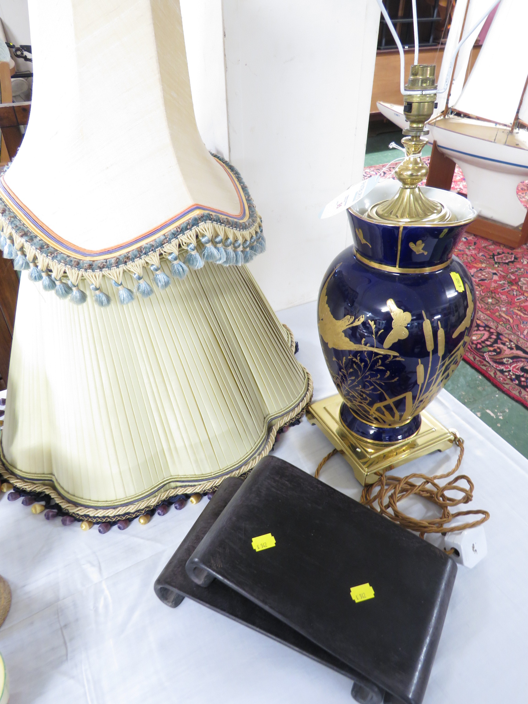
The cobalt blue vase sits 586 mm from the camera.
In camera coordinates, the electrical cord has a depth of 697 mm.
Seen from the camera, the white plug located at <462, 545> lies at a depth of 623 mm.
